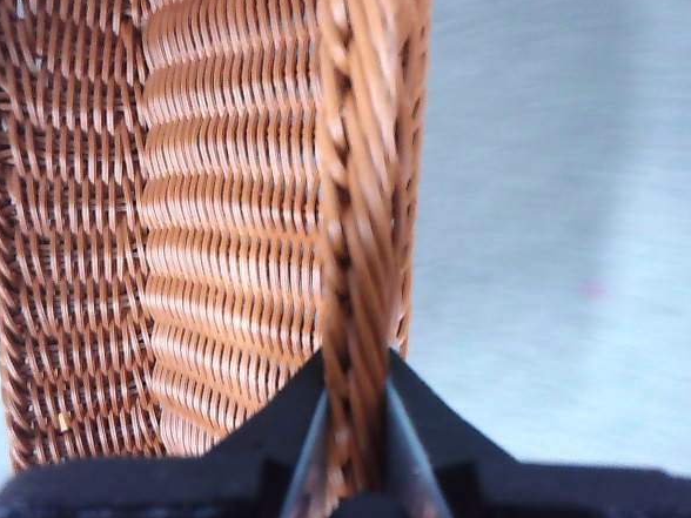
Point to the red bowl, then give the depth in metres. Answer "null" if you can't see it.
null

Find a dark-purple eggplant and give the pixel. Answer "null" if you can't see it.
null

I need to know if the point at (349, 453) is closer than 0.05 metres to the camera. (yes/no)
No.

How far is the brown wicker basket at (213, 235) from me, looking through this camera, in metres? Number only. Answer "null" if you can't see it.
0.22

